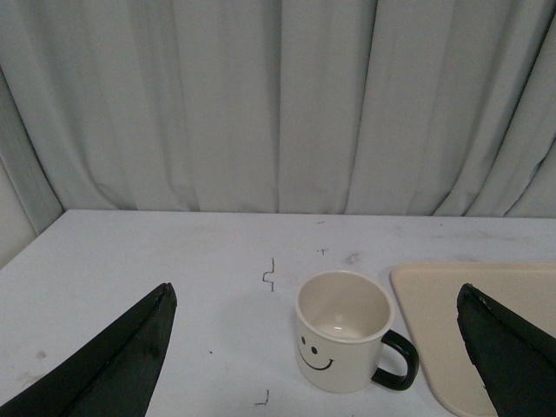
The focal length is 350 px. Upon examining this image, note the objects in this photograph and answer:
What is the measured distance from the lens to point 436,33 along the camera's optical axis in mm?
440

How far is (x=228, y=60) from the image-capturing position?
1.541 ft

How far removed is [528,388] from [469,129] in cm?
53.4

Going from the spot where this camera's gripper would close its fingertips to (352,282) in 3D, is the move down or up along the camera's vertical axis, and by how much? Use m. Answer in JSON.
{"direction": "down", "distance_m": 0.052}

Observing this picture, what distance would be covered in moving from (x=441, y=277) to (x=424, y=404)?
199 millimetres

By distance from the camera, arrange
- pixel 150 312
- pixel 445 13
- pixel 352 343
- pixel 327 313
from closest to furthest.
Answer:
pixel 150 312
pixel 352 343
pixel 327 313
pixel 445 13

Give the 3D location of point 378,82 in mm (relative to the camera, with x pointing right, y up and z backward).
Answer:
(139, 180, -476)

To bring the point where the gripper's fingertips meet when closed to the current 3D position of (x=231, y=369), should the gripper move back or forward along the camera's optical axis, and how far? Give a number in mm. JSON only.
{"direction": "forward", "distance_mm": 265}

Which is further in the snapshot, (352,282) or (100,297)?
(100,297)

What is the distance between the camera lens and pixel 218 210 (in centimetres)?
63.2

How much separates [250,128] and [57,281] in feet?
1.161

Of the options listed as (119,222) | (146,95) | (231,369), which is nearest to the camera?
(231,369)

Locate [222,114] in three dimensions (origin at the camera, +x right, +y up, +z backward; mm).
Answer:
(-81, 146, -511)

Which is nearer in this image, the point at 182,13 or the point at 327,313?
the point at 327,313

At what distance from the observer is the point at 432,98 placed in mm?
488

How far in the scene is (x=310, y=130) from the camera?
0.523 meters

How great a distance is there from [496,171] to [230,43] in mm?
456

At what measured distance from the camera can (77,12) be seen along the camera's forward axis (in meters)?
0.448

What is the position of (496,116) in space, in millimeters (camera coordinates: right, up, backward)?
(320, 141, -502)

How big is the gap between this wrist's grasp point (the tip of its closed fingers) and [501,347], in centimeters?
5.0

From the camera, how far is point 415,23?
0.433 meters

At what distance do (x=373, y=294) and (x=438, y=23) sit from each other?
34.8 cm

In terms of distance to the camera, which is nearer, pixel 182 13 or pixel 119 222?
pixel 182 13

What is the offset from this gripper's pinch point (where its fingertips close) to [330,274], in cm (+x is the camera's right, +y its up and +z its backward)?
(4.7, -4.3, -26.6)

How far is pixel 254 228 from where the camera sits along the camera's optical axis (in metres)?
0.593

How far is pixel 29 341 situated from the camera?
397 millimetres

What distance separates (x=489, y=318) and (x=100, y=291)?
488 mm
